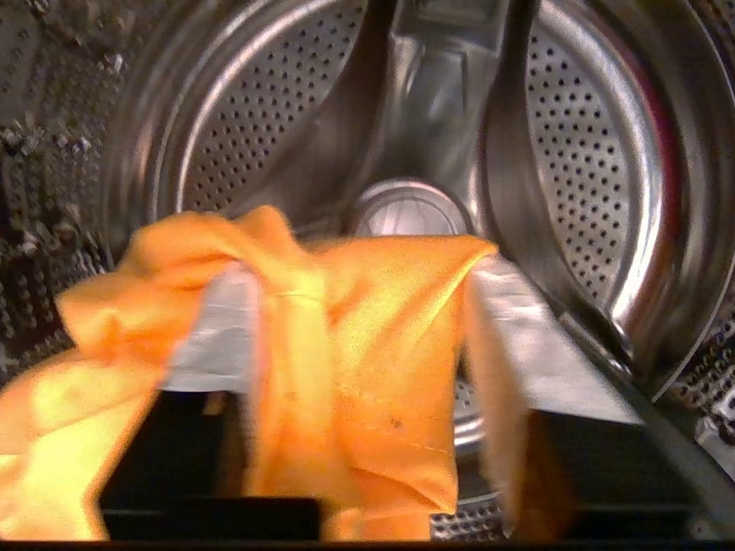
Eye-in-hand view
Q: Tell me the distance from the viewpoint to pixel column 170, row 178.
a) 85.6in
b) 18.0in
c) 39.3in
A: b) 18.0in
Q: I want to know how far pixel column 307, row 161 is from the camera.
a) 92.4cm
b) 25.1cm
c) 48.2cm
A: c) 48.2cm
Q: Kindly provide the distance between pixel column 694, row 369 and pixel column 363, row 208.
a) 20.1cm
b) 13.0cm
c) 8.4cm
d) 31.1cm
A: d) 31.1cm
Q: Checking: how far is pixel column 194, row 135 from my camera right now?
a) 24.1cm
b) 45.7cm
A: b) 45.7cm
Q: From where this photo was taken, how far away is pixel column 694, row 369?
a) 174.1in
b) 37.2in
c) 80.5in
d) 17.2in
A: d) 17.2in
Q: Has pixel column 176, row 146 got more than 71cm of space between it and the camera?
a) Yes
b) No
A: b) No
